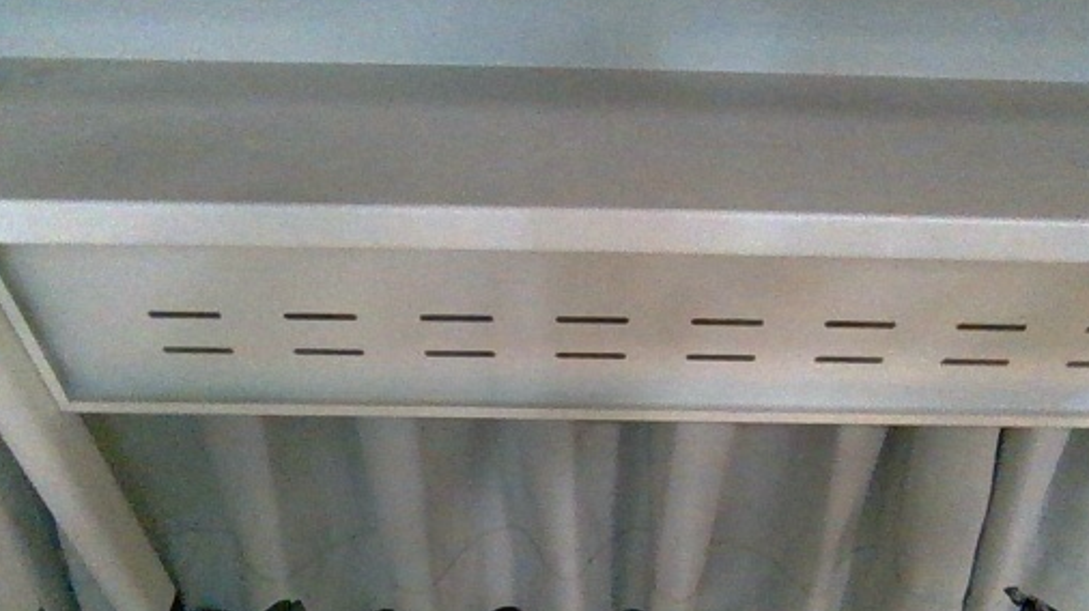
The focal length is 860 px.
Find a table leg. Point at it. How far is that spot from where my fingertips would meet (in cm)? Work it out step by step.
Where the fingertips would meet: pixel (640, 608), depth ≈ 10.2 cm
Table leg: pixel (48, 459), depth ≈ 56.9 cm
Forward = object depth - fingertip depth = 56.9 - 10.2 = 46.7 cm
Right of the fingertips ≈ -35.4 cm
Down from the fingertips ≈ 0.0 cm
Total distance = √(forward² + right² + down²) = √(46.7² + (-35.4)² + 0.0²) = 58.6 cm
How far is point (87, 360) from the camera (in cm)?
51.2
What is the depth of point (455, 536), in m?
0.772
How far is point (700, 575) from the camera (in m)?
0.755
